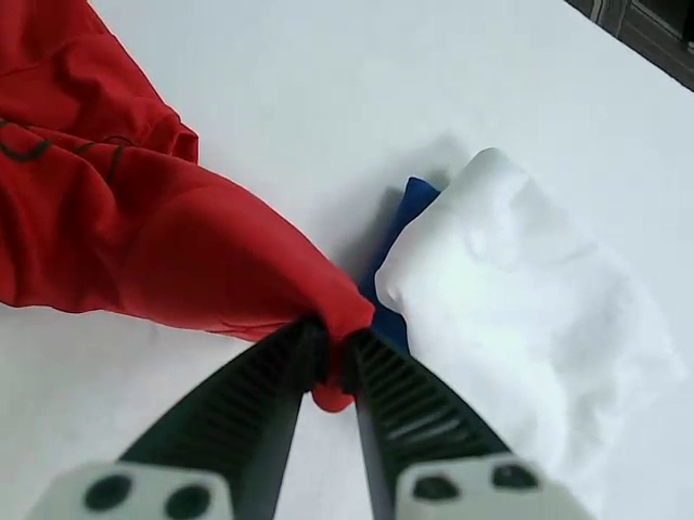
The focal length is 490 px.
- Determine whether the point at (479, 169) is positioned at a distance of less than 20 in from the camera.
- Yep.
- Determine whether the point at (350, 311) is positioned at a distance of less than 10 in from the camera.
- Yep.
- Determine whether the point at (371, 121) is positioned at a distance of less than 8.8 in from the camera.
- Nope.
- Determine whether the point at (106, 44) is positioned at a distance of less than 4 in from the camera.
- Nope.
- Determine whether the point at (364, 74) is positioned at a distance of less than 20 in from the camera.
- Yep.
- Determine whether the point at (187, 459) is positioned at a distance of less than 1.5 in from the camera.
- Nope.
